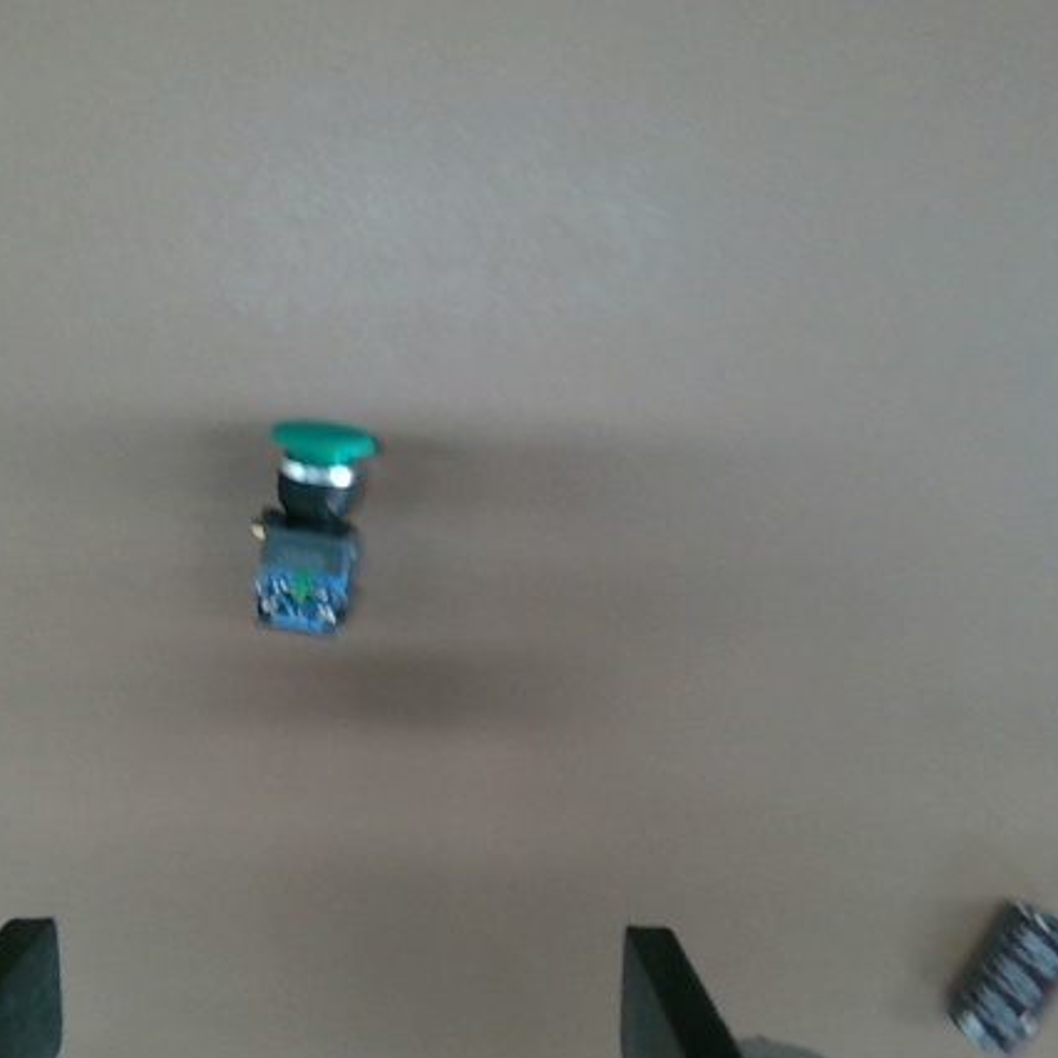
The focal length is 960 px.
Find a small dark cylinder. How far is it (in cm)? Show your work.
Position in the image: (1012, 972)
Endpoints: (972, 1039), (1051, 915)
Size in the image = sqrt((1051 - 972)^2 + (1039 - 915)^2) = 147 px
Actual size ≈ 6.5 cm
Depth = focal length * actual size / size in the image = 960 * 6.5 / 147 = 42.4 cm
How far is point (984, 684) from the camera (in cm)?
40.3
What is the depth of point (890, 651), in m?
0.400
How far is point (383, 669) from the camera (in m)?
0.407
